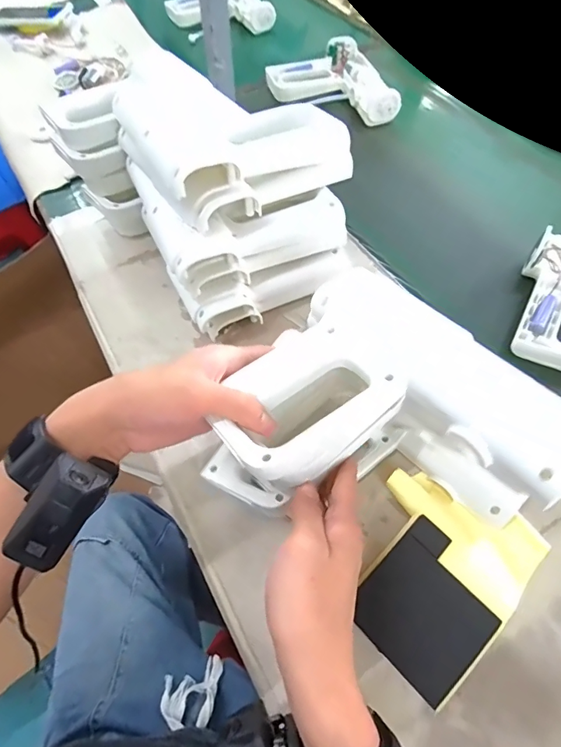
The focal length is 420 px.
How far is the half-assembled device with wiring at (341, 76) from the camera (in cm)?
75.3
